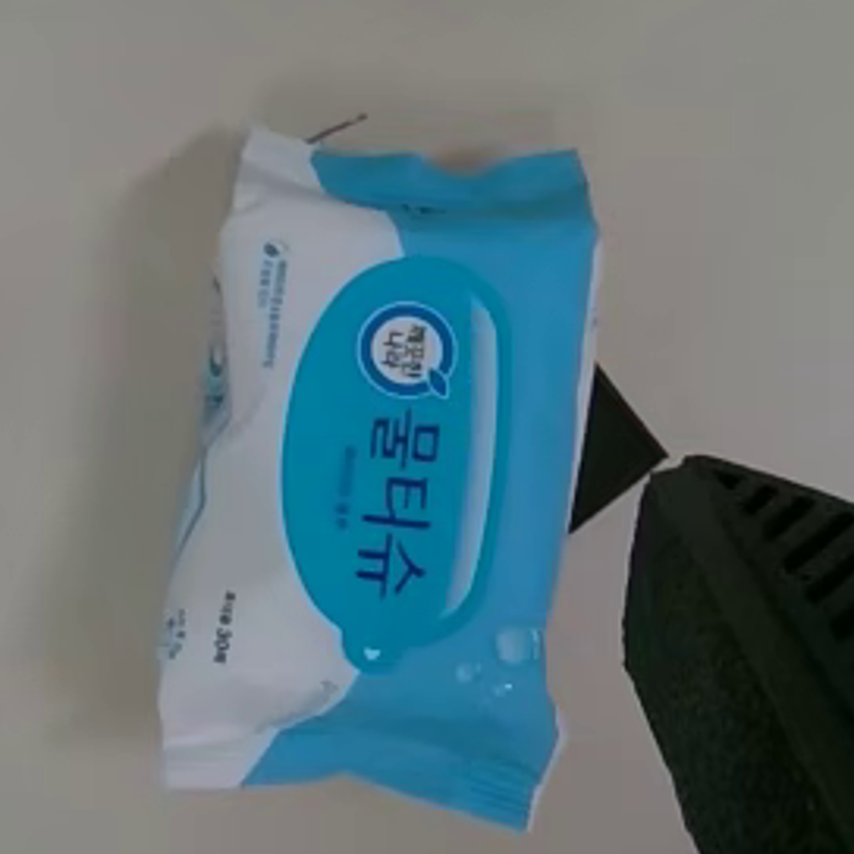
From the image, the width of the wet wipes pack at pixel [400, 331] is estimated at 7.5 centimeters.
The maximum extent of the wet wipes pack at pixel [400, 331] is roughly 13.7 centimeters.
The wet wipes pack at pixel [400, 331] appears at a camera distance of 24.7 centimeters.
